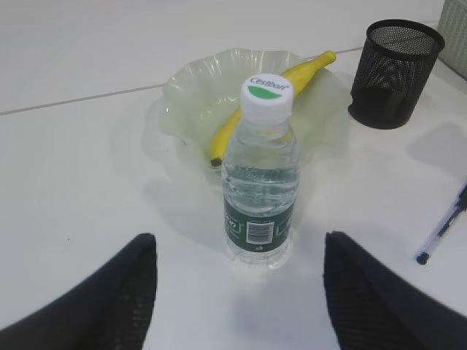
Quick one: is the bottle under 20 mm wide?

no

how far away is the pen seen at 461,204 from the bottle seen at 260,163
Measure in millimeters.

251 mm

